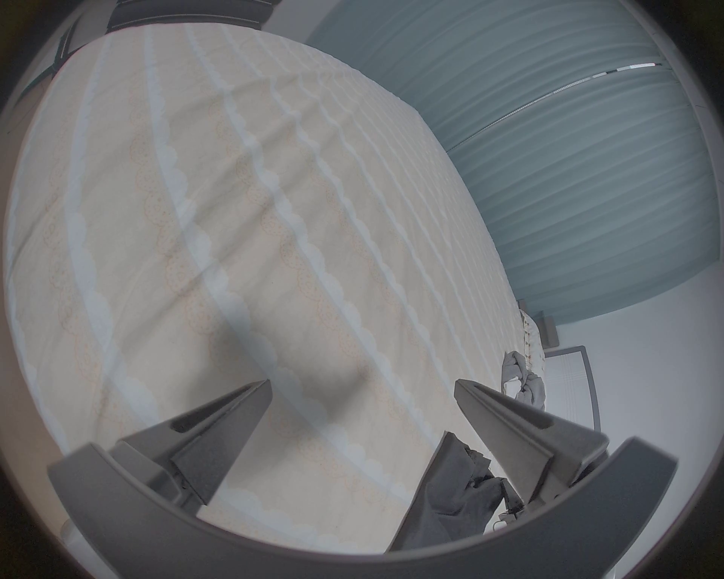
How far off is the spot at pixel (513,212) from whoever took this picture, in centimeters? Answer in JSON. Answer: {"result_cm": 107}
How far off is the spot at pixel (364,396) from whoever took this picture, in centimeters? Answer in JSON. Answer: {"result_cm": 15}
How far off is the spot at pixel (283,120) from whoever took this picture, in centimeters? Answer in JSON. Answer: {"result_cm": 17}
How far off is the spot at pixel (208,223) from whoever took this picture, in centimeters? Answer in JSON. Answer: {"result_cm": 11}
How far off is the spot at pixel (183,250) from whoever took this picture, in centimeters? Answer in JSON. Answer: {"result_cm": 9}
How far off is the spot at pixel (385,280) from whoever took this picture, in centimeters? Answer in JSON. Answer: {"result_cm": 21}
